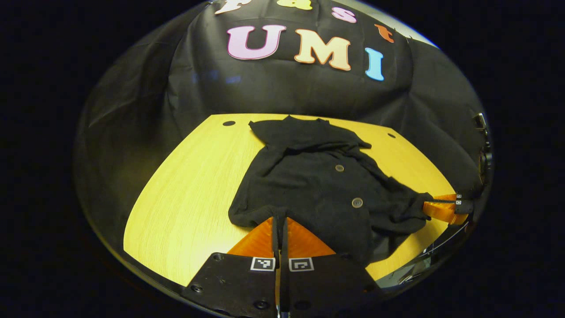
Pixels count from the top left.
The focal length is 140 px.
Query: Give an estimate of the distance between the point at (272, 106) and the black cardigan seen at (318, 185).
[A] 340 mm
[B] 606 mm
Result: B
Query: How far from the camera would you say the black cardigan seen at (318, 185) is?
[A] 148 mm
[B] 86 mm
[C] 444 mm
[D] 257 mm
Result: D
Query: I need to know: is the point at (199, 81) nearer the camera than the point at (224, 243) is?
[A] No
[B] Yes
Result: A
